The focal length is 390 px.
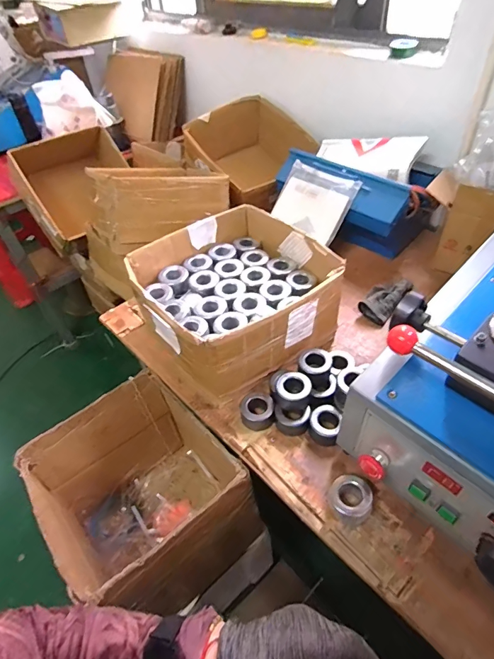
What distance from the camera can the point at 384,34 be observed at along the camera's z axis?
3.463ft

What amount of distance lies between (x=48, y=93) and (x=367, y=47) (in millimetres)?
1112

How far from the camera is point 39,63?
5.519 ft

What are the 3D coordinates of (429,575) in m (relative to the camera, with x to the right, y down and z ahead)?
(0.247, 0.332, 0.521)

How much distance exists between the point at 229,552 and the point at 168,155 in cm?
139.8

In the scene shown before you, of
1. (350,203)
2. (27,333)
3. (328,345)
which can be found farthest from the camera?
(27,333)

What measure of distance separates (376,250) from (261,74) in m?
0.747

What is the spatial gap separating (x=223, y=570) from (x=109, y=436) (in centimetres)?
37.6

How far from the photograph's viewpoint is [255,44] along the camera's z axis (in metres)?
1.269

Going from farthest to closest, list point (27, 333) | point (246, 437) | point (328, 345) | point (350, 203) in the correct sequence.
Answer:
point (27, 333) > point (350, 203) > point (328, 345) > point (246, 437)

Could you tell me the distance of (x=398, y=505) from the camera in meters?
0.595

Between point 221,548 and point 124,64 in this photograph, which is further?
point 124,64

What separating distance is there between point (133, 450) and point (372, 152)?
0.925m

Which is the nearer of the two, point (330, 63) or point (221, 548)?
point (221, 548)

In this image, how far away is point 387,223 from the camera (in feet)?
2.944

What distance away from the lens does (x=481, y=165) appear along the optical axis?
806mm

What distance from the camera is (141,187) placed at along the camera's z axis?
93.6 centimetres

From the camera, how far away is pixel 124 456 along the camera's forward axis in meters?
0.887

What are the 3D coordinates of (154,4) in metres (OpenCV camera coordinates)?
(-0.376, -1.323, 1.626)

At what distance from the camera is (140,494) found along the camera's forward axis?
917mm

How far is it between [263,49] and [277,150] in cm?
29.4

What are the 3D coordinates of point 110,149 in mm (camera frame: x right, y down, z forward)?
(-468, -616, 1357)

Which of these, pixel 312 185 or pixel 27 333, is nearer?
pixel 312 185
